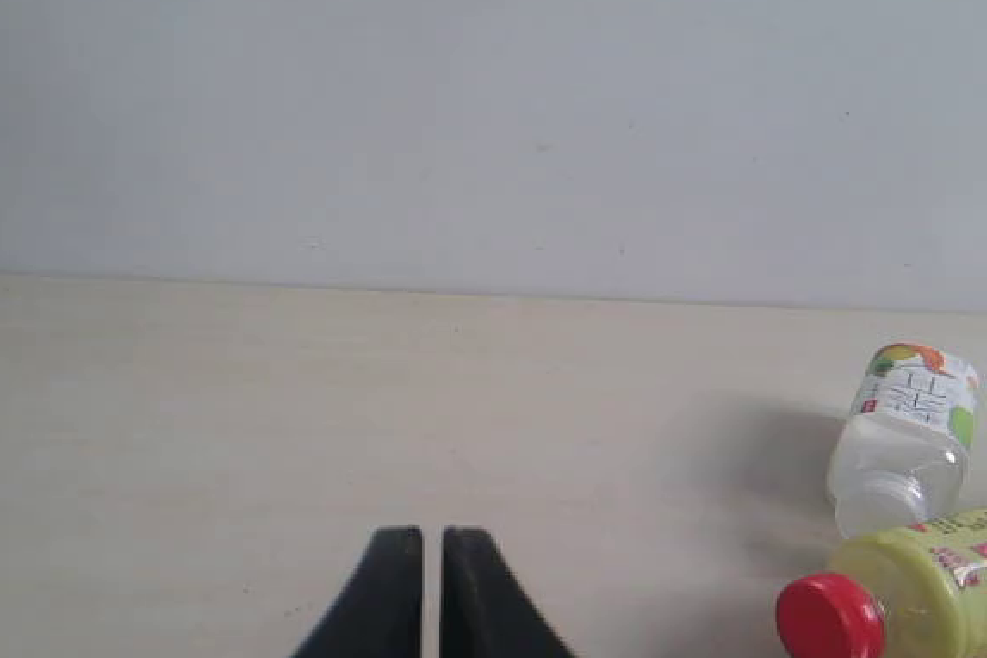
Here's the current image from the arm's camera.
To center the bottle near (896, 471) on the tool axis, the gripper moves 23 centimetres right and 13 centimetres down.
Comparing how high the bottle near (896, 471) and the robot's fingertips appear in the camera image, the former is higher.
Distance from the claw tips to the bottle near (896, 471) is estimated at 39 centimetres.
